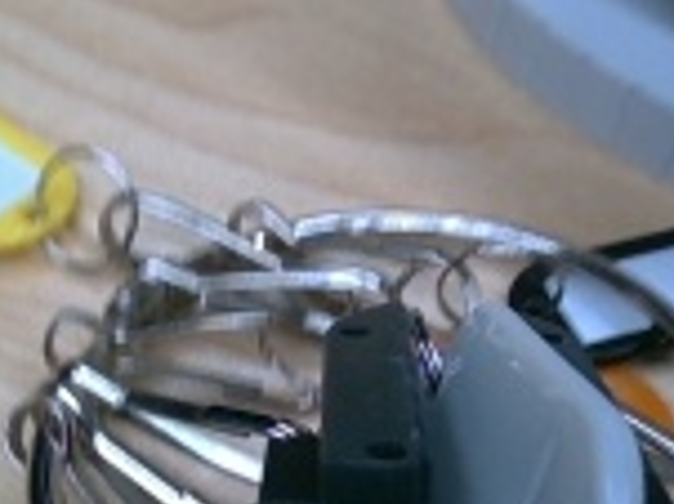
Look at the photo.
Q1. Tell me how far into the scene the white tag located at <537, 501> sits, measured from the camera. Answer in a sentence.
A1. In this image, the depth of the white tag located at <537, 501> is roughly 7.8 centimetres.

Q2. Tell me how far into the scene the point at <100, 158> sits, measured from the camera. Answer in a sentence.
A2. In this image, the depth of the point at <100, 158> is roughly 16.4 centimetres.

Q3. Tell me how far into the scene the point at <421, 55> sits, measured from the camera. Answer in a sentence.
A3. In this image, the depth of the point at <421, 55> is roughly 17.9 centimetres.

